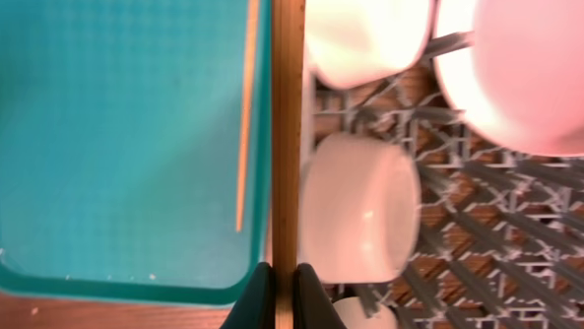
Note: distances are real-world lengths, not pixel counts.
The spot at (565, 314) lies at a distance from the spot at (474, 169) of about 5 in.
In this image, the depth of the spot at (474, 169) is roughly 12 in.
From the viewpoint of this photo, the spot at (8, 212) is 13 in away.
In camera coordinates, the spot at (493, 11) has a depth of 9 in.
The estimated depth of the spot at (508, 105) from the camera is 9 in.
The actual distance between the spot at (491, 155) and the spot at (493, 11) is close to 5 in.
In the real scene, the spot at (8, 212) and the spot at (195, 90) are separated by 9 in, point to point.
